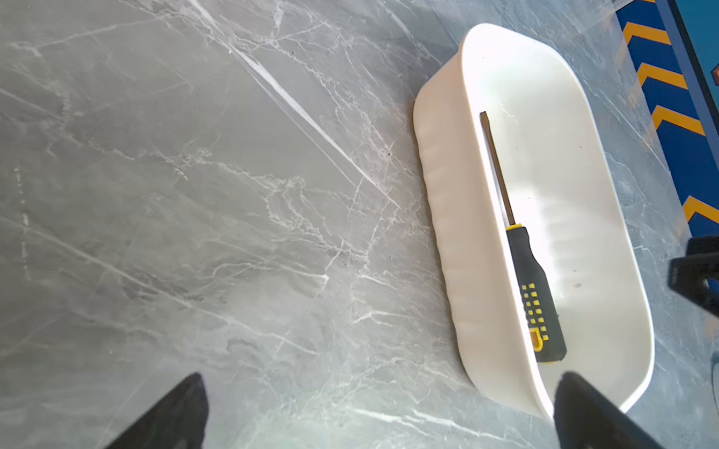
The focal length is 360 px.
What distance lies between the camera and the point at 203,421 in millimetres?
100

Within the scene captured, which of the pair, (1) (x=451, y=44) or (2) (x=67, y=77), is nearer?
(2) (x=67, y=77)

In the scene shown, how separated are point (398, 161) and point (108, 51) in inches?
6.58

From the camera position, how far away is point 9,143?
0.484 feet

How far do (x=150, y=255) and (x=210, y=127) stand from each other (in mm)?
64

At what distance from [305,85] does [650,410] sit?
17.78 inches

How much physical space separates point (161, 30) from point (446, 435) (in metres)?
0.266

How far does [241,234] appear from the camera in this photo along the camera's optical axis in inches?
7.33

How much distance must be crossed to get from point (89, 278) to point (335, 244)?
110mm

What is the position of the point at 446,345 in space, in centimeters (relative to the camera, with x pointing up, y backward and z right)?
(-7.3, -24.1, 5.8)

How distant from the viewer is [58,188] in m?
0.153

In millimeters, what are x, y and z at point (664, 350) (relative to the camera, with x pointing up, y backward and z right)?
(-139, -414, 362)

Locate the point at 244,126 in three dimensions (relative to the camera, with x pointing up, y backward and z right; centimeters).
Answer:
(5.1, -19.7, -6.2)

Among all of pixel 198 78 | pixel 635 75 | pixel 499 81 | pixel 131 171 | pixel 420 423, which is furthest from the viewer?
pixel 635 75

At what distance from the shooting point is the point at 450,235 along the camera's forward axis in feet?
0.761

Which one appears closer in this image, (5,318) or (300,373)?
(5,318)

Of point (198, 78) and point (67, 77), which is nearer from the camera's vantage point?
point (67, 77)

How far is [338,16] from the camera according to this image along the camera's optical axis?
24.5 centimetres

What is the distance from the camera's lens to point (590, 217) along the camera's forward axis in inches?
11.51

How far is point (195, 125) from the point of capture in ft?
0.603

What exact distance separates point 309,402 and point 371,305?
5.7cm

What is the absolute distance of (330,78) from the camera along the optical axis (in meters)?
0.232

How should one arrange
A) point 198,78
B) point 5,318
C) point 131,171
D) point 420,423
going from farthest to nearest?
point 420,423, point 198,78, point 131,171, point 5,318
